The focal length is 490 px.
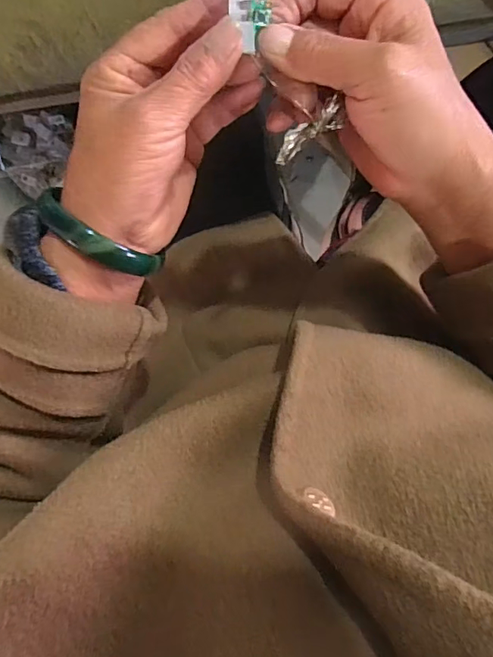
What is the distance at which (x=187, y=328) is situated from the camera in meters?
0.38

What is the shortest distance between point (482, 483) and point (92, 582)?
0.476 ft

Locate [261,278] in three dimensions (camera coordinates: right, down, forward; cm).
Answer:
(1.2, -4.2, 39.2)

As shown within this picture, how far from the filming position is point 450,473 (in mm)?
194

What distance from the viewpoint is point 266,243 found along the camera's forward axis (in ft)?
1.33

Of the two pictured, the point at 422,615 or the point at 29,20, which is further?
the point at 29,20

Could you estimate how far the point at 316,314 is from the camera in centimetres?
32.6

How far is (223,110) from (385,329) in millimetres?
177

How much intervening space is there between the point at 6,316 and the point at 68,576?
116 mm

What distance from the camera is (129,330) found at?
252mm

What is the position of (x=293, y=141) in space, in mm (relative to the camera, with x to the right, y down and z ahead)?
(22, -86, 215)

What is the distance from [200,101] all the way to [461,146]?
4.64 inches

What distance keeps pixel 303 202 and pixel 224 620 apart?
0.90m

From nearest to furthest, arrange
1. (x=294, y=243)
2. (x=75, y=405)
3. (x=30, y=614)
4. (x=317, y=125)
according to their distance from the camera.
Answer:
(x=30, y=614) → (x=317, y=125) → (x=75, y=405) → (x=294, y=243)

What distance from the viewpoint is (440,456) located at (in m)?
0.20

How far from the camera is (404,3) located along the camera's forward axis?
0.20 m

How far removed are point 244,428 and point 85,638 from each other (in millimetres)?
94

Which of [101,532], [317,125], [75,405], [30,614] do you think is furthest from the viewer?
[75,405]

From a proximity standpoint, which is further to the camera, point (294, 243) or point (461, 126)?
point (294, 243)

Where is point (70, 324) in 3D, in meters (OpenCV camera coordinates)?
(-0.084, -0.003, 0.233)

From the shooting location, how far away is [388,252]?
347mm

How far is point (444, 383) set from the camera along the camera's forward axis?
252 mm

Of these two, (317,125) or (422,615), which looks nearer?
(422,615)
